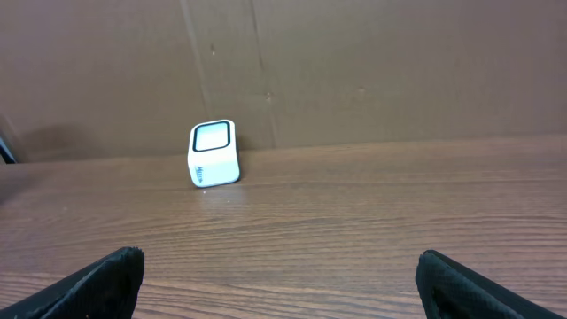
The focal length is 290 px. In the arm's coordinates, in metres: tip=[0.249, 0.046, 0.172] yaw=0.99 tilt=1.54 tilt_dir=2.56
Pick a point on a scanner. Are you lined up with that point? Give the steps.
Scanner: at (213, 153)
Spot straight below the gripper: below the image
Gap right in the image ~ -0.142 m
Gap up in the image ~ 0.395 m
Image right, in the arm's axes = (cos(yaw), sin(yaw)) = (cos(0.99), sin(0.99)) = (0.549, 0.836)
Image up, in the arm's axes = (-sin(yaw), cos(yaw)) = (-0.836, 0.549)
Move = gap right * image right + gap up * image up = -0.142 * (0.549, 0.836) + 0.395 * (-0.836, 0.549) = (-0.408, 0.098) m
Goal = tip + move = (0.249, 0.046) + (-0.408, 0.098) = (-0.159, 0.144) m
Length of the move = sqrt((-0.408)**2 + 0.098**2) = 0.420 m
Lined up (within 0.02 m)? 0.420 >= 0.02, so no
